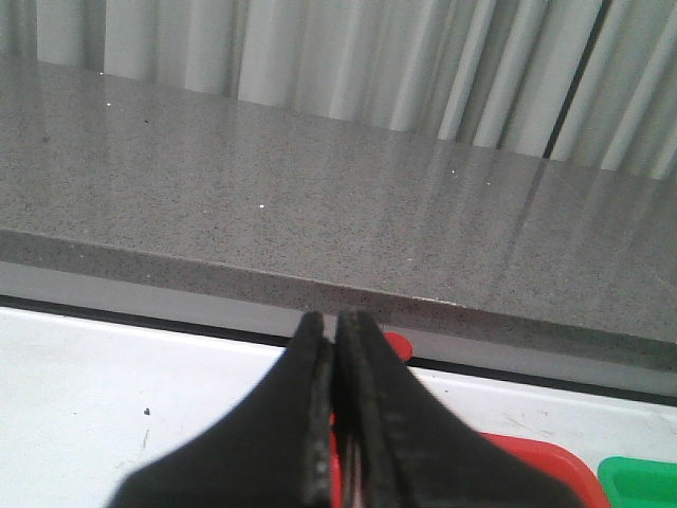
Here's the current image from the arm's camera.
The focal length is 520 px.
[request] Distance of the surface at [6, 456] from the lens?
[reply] About 41.2cm.
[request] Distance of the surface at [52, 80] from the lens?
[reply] About 98.2cm.
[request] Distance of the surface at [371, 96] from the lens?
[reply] About 114.9cm.
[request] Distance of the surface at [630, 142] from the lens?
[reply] About 118.9cm.
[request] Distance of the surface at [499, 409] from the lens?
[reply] About 56.4cm.
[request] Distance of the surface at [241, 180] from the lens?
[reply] About 73.7cm.
